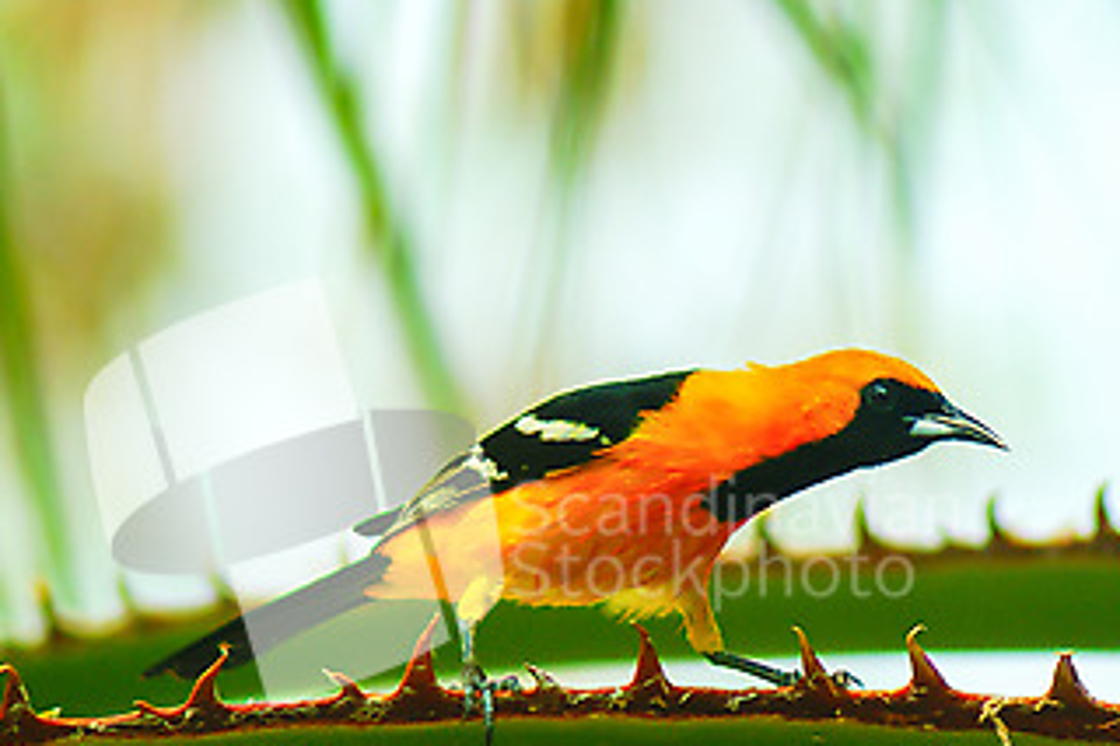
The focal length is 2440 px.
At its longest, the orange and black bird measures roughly 175 mm.
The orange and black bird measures 61 mm across.
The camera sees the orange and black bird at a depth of 505 mm.
